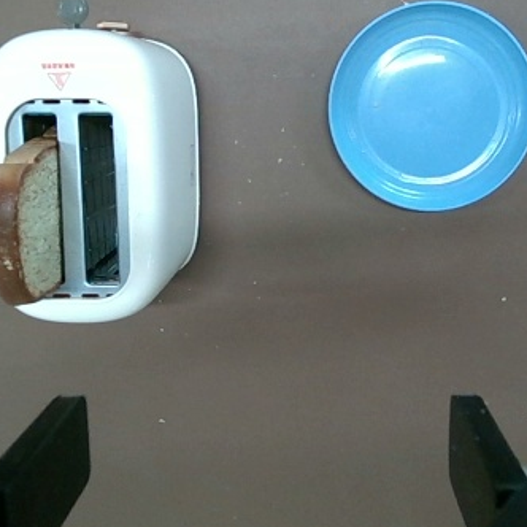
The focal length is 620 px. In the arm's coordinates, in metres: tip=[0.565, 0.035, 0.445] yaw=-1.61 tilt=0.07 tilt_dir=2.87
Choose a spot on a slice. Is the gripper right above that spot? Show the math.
Slice: at (24, 197)
Going straight down, the gripper lands at: (307, 168)
Gap right in the image ≈ -0.178 m
Gap up in the image ≈ 0.016 m (as if seen from straight overhead; perspective puts the point's pixel below the landing spot)
Image right, in the arm's axes = (cos(yaw), sin(yaw)) = (cos(-1.61), sin(-1.61)) = (-0.039, -0.999)
Image up, in the arm's axes = (-sin(yaw), cos(yaw)) = (0.999, -0.039)
Move = gap right * image right + gap up * image up = -0.178 * (-0.039, -0.999) + 0.016 * (0.999, -0.039) = (0.023, 0.177) m
Target = tip + move = (0.565, 0.035) + (0.023, 0.177) = (0.588, 0.212) m
Distance to move = sqrt(0.023^2 + 0.177^2) = 0.178 m
Lined up (within 0.02 m)? 0.178 >= 0.02, so no
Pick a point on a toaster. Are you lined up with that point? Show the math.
Toaster: at (116, 91)
Going straight down, the gripper lands at: (307, 168)
Gap right in the image ≈ -0.133 m
Gap up in the image ≈ 0.083 m
Image right, in the arm's axes = (cos(yaw), sin(yaw)) = (cos(-1.61), sin(-1.61)) = (-0.039, -0.999)
Image up, in the arm's axes = (-sin(yaw), cos(yaw)) = (0.999, -0.039)
Move = gap right * image right + gap up * image up = -0.133 * (-0.039, -0.999) + 0.083 * (0.999, -0.039) = (0.088, 0.130) m
Target = tip + move = (0.565, 0.035) + (0.088, 0.130) = (0.653, 0.165) m
Distance to move = sqrt(0.088^2 + 0.130^2) = 0.157 m
Lined up (within 0.02 m)? 0.157 >= 0.02, so no
